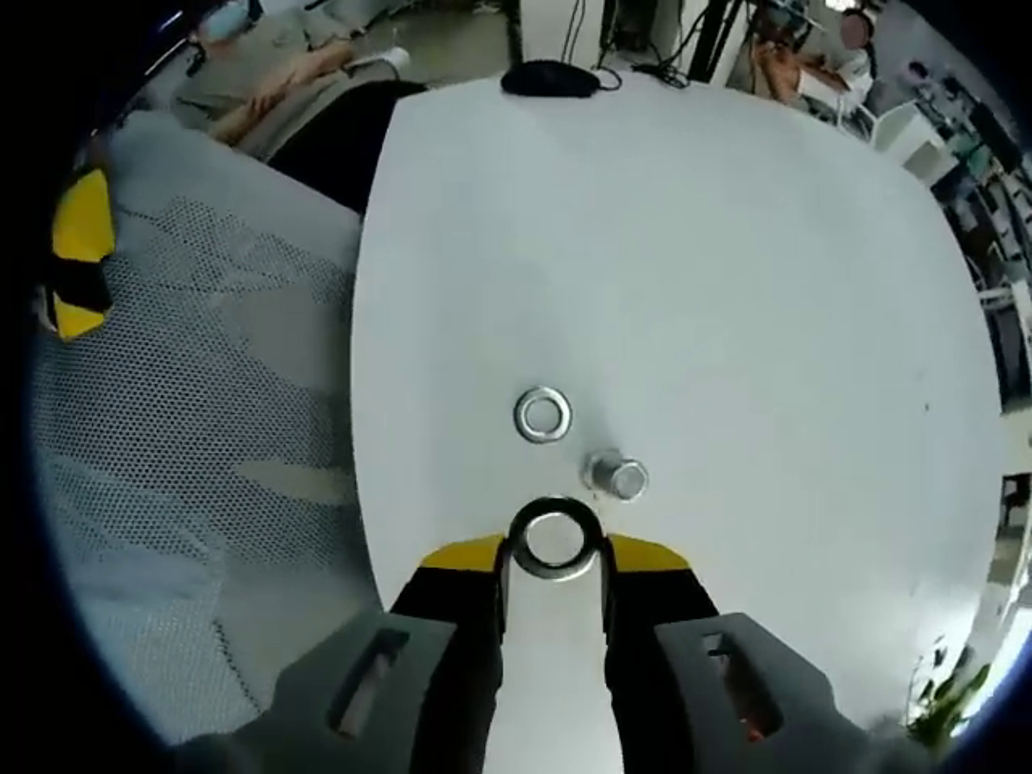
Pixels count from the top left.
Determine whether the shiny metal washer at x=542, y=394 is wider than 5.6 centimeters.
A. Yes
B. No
B
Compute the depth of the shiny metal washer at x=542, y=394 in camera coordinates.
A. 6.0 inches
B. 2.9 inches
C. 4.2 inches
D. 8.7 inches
D
